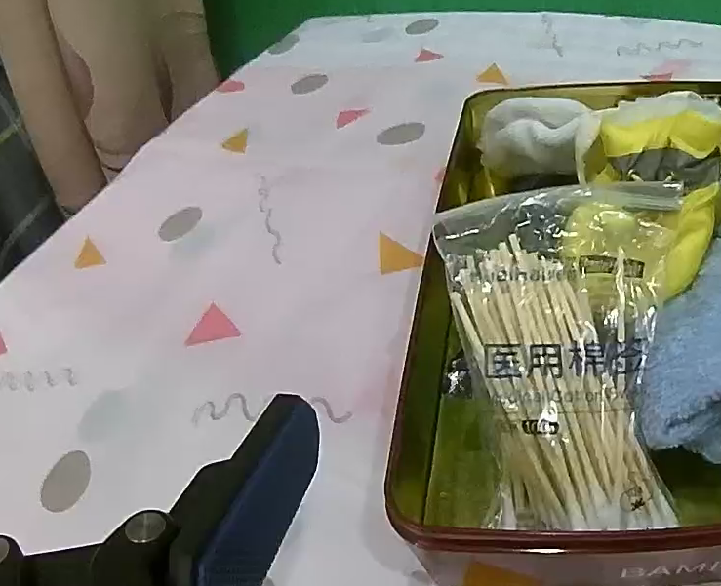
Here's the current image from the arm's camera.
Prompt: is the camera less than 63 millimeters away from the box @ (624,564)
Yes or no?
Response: no

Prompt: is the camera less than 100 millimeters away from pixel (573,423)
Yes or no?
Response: no

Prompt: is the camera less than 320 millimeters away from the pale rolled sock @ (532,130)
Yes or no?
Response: yes

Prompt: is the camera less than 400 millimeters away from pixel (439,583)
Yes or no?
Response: yes

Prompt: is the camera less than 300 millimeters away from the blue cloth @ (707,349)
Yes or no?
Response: yes

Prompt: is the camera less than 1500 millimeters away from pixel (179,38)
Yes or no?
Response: yes

